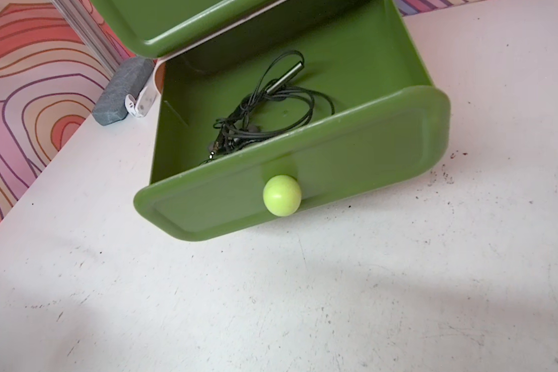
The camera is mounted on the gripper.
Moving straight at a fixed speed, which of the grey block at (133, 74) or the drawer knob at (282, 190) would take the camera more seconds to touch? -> the grey block
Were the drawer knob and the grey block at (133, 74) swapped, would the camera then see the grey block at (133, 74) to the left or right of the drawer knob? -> right
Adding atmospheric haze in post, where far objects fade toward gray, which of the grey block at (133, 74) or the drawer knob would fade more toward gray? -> the grey block
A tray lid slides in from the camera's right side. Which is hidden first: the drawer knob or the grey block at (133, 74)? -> the drawer knob
